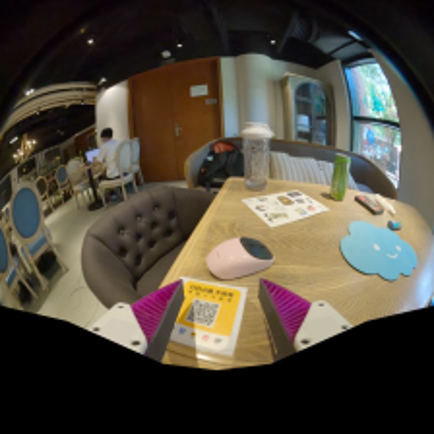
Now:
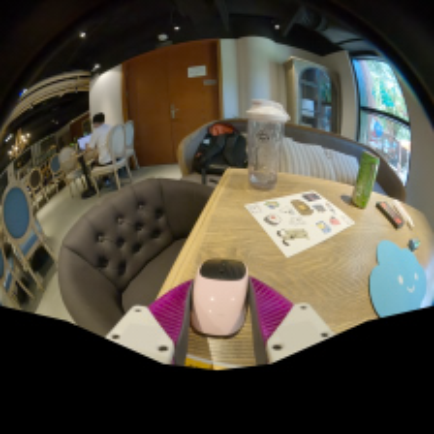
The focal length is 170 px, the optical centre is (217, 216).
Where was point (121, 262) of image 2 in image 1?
[138, 254]
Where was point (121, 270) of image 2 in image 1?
[137, 261]
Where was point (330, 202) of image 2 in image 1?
[309, 197]
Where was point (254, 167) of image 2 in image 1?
[248, 174]
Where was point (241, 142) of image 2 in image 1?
[240, 158]
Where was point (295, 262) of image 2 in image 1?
[277, 230]
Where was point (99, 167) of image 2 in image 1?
[107, 181]
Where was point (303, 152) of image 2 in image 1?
[296, 165]
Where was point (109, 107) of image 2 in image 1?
[115, 123]
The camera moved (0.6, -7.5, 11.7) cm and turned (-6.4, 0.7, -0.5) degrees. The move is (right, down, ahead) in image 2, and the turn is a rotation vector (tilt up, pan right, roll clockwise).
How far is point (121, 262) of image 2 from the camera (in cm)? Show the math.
Same point in image 1: (138, 254)
Lens distortion: too large to triangulate
Depth ≈ 47.5 cm
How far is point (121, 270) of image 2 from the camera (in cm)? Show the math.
Same point in image 1: (137, 261)
Lens distortion: too large to triangulate
Depth ≈ 46.9 cm
